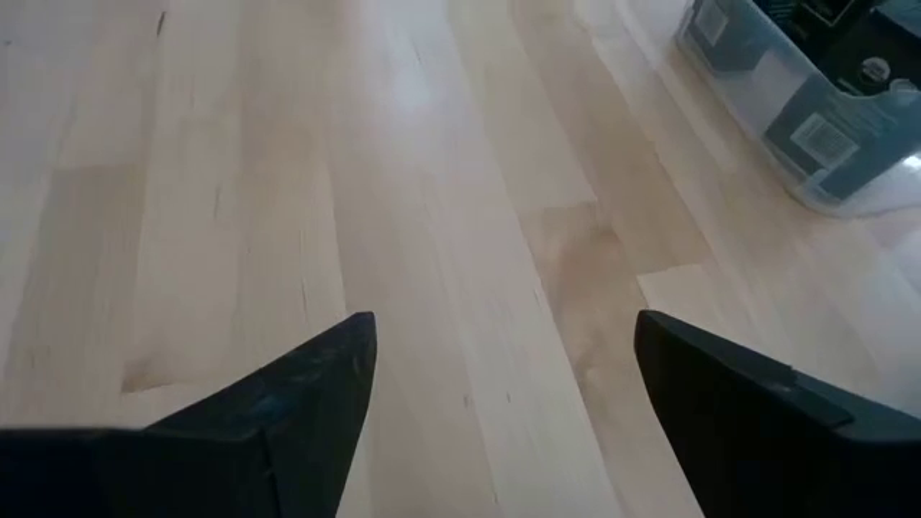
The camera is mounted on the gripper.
Question: Which direction along each gripper axis, and how far, to get the fingertips on the dark jars at x=871, y=61? Roughly is fine. Answer in a sentence.
Answer: The dark jars at x=871, y=61 is 19 cm right, 7 cm up and 15 cm forward.

